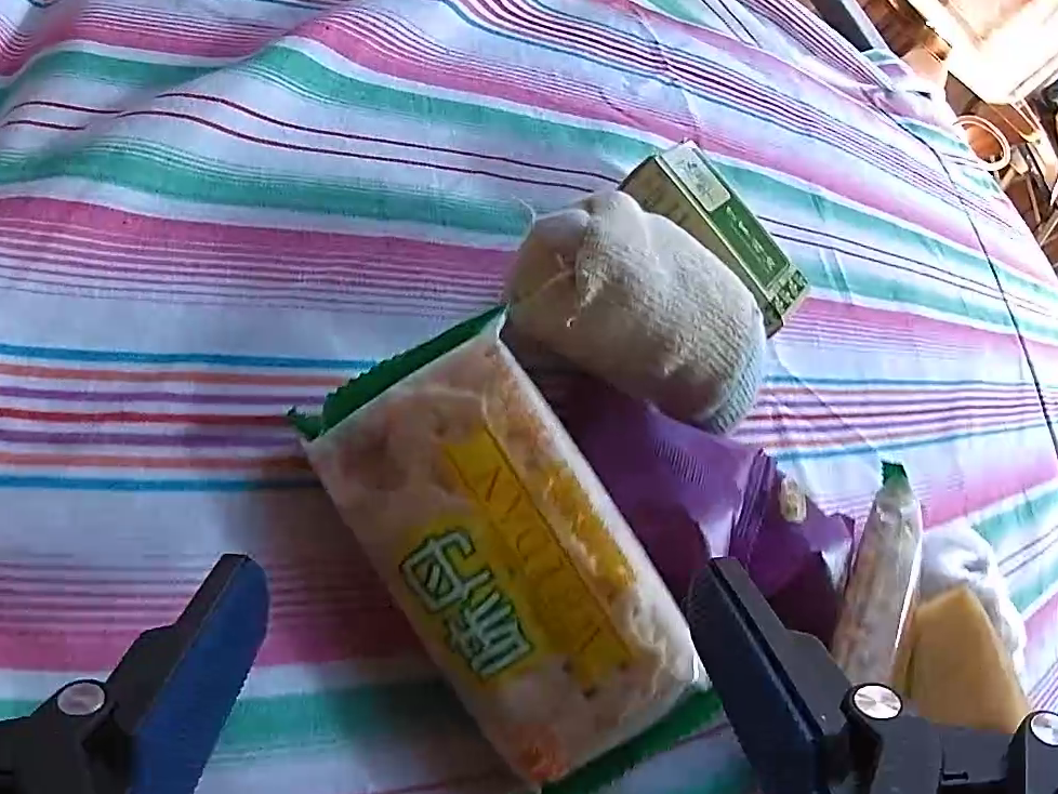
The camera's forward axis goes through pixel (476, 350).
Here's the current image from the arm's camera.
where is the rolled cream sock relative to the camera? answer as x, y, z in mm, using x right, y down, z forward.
(41, -18, 157)
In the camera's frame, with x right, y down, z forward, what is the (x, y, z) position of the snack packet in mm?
(9, 40, 131)
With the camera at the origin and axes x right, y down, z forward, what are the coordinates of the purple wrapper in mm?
(49, 23, 152)
